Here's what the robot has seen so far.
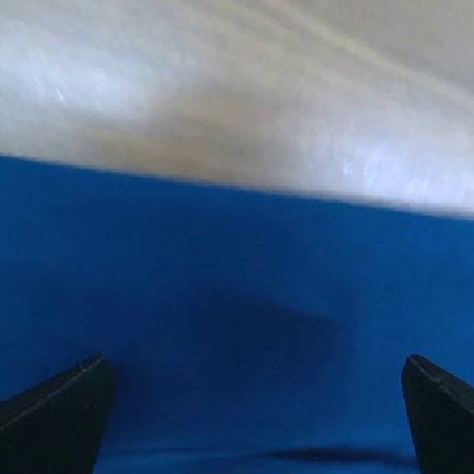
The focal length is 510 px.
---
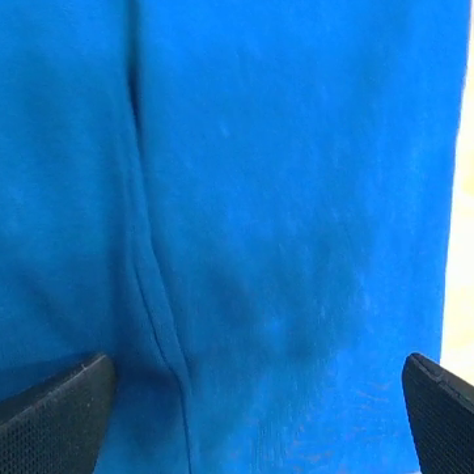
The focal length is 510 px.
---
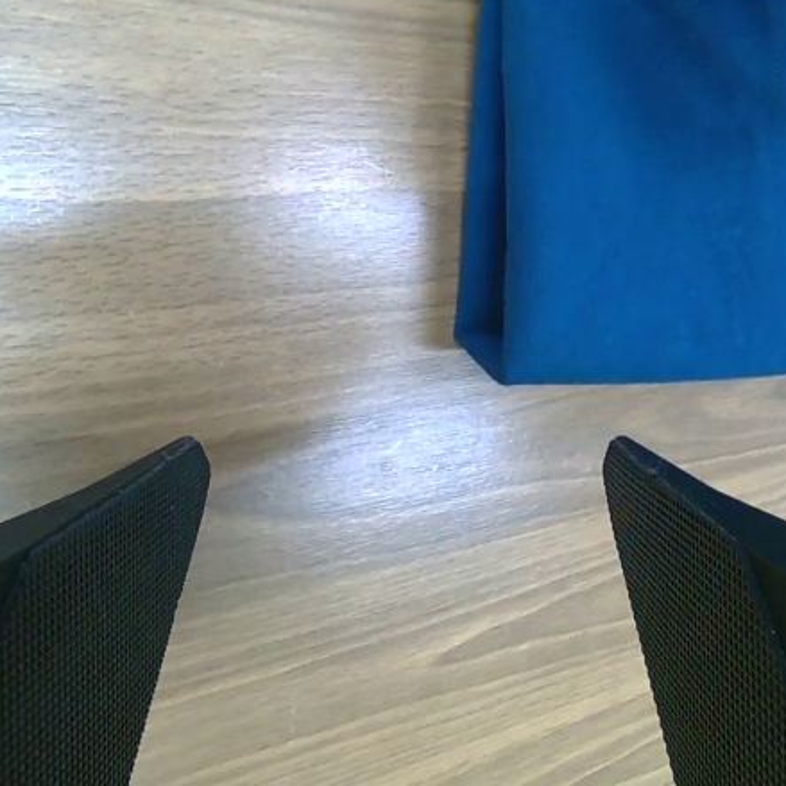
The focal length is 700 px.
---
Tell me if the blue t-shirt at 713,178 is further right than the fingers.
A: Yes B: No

A: Yes

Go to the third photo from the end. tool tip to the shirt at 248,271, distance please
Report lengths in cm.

3.0 centimeters.

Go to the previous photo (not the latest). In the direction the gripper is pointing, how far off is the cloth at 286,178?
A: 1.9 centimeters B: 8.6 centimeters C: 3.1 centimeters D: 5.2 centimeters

D: 5.2 centimeters

